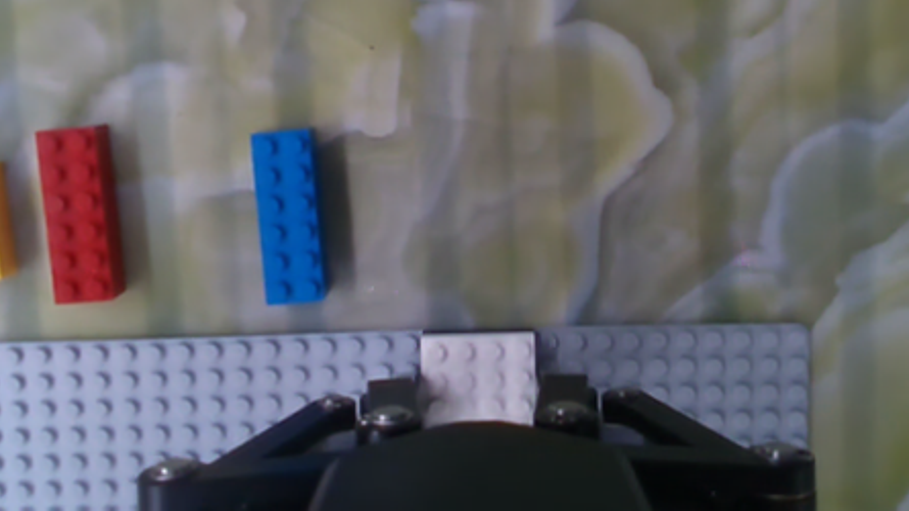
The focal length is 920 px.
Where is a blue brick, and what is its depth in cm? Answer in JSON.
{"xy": [280, 150], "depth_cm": 25.3}
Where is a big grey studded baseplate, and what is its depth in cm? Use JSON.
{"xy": [726, 370], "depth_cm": 26.9}
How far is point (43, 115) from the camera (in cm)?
25.9
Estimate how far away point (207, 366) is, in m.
0.265
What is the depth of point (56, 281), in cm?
25.5
